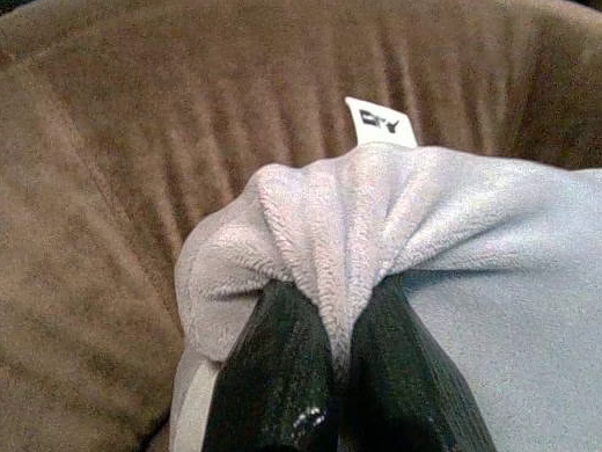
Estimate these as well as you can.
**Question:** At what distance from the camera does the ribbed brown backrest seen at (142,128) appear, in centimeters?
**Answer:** 39.0 cm

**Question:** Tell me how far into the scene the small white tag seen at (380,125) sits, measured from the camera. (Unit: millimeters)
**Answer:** 477 mm

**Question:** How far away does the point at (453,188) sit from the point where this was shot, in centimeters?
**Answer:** 10.8 cm

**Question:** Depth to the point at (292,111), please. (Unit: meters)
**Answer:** 0.452 m

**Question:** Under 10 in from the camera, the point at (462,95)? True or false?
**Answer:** False

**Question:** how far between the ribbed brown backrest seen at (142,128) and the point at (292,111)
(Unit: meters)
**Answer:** 0.140 m

